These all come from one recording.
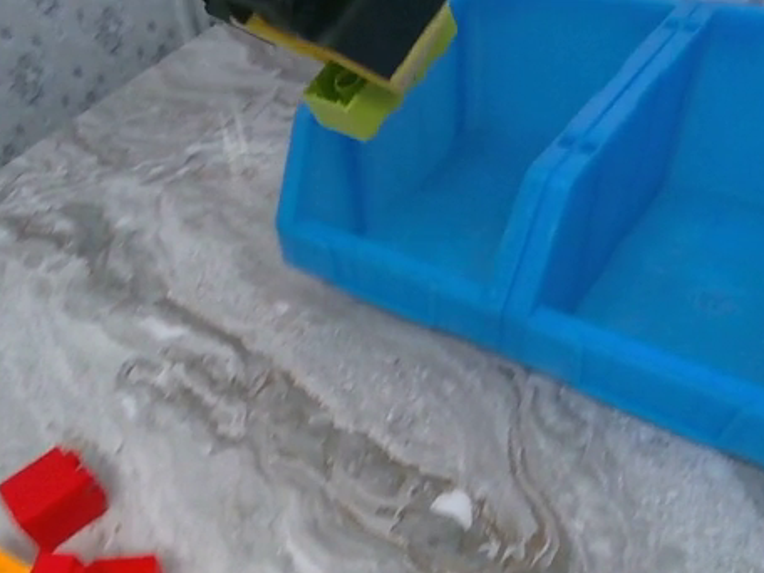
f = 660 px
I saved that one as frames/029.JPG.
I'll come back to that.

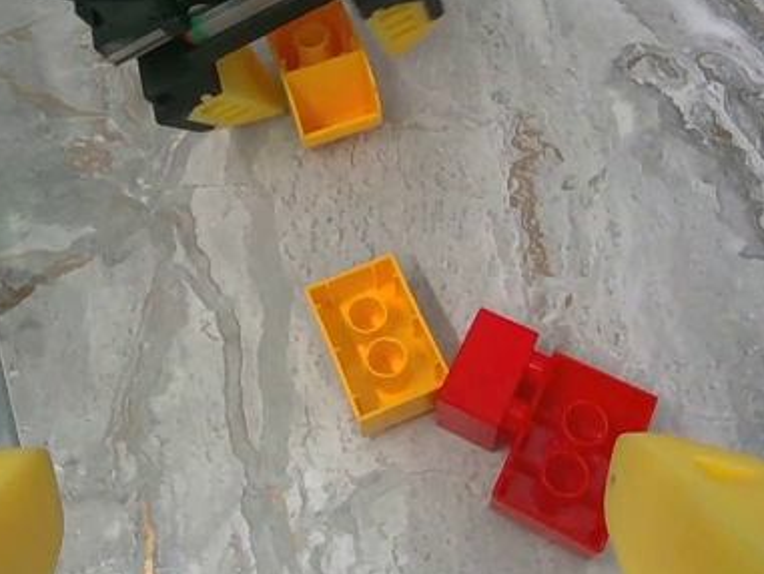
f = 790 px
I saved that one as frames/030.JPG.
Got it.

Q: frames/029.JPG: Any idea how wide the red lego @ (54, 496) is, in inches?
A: I'd say 1.7 inches.
